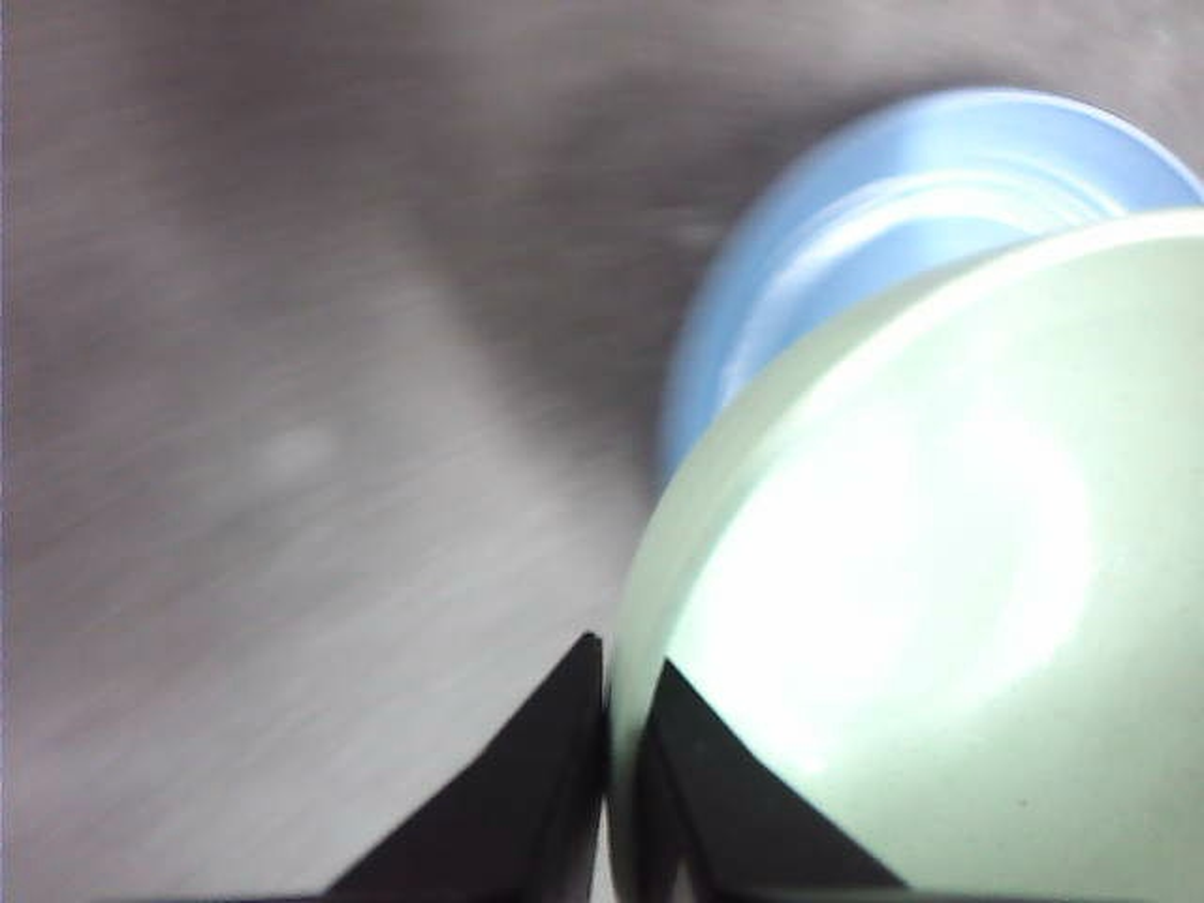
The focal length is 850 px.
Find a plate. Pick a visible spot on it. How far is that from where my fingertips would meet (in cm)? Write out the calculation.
Where the fingertips would meet: at (623, 657), depth ≈ 12.3 cm
Plate: at (885, 226), depth ≈ 24.8 cm
Forward = object depth - fingertip depth = 24.8 - 12.3 = 12.5 cm
Right of the fingertips ≈ 7.7 cm
Down from the fingertips ≈ -9.5 cm
Distance = √(forward² + right² + down²) = √(12.5² + 7.7² + (-9.5)²) = 17.5 cm
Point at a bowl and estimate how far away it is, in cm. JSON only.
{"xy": [941, 586], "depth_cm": 15.3}
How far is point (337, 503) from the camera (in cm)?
22.6
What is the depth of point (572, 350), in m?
0.237
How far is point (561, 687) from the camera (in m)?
0.102
